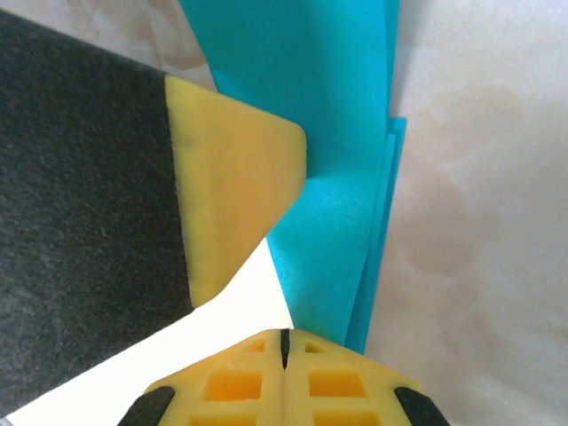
Range to pixel 553,193 (millimetres)? 62 millimeters.
Tell me if pixel 519,123 is beyond 100 millimeters from the camera. No.
Pixel 529,183 — depth (millimetres)? 64 millimeters.
Estimate the true distance between pixel 54,106 and pixel 519,123. (in millimetres) 72 millimeters.
Which of the two, pixel 472,74 or pixel 54,106, is further from the camera? Pixel 472,74.
What's the camera's distance to pixel 232,20 (millimetres)? 83 millimeters.
Tell me the distance from the viewpoint to pixel 419,279. (in millimetres) 78 millimeters.
